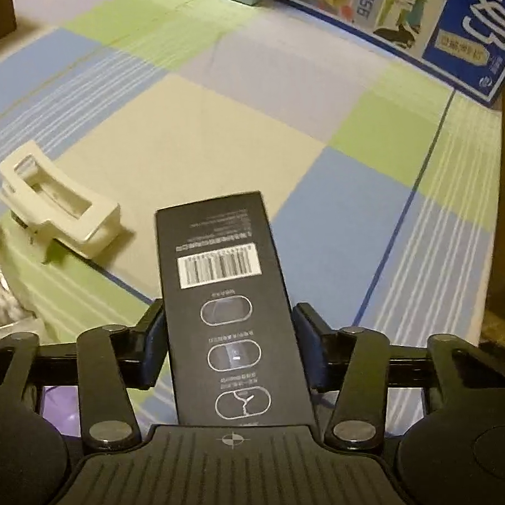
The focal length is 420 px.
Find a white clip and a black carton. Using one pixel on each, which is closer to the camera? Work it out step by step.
White clip: at (55, 206), depth ≈ 22.4 cm
Black carton: at (237, 372), depth ≈ 11.2 cm
Comparison: 11.2 < 22.4
Answer: black carton
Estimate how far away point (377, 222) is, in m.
0.271
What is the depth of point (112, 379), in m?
0.074
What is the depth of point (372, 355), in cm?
8.3
